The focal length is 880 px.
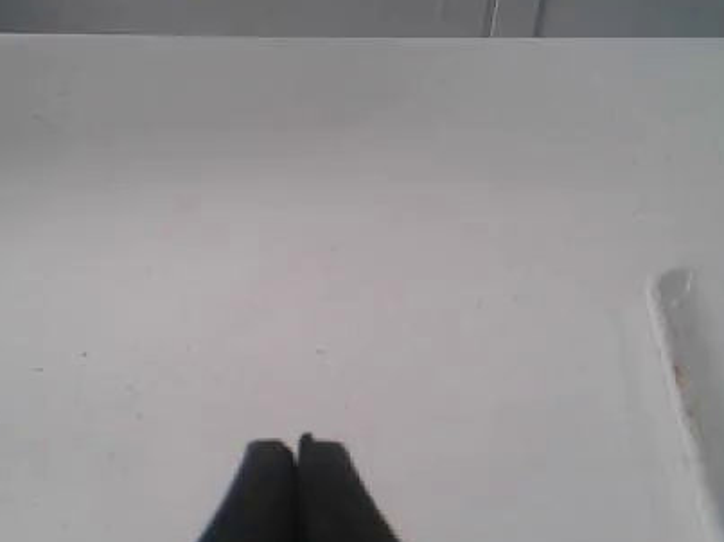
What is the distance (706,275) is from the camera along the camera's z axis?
45.6 centimetres

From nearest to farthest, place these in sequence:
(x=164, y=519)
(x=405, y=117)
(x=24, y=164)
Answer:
(x=164, y=519) → (x=24, y=164) → (x=405, y=117)

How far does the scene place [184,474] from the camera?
325 mm

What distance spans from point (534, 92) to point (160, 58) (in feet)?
0.896

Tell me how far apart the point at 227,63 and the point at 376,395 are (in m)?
0.364

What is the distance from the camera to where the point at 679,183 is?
1.764 ft

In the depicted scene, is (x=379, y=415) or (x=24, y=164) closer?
(x=379, y=415)

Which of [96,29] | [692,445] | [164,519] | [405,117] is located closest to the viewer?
[164,519]

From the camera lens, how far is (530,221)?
494mm

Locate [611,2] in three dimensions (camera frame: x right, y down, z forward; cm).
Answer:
(30.1, -32.6, 111.3)

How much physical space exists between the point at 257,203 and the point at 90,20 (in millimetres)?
695

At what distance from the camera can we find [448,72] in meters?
0.656

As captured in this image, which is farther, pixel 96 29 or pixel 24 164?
pixel 96 29

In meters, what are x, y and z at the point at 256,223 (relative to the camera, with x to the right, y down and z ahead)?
(-0.057, -0.026, 0.475)

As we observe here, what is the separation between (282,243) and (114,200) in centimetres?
10.3

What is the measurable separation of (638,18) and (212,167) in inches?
30.74

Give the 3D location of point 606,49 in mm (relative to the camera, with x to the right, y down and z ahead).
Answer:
(184, -169, 695)

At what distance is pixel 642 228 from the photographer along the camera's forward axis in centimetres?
49.4

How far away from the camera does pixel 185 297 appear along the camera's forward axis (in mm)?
416

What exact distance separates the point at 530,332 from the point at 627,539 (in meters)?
0.114

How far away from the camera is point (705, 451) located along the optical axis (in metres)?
0.356

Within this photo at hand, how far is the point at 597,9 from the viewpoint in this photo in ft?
3.663

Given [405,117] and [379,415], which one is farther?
[405,117]
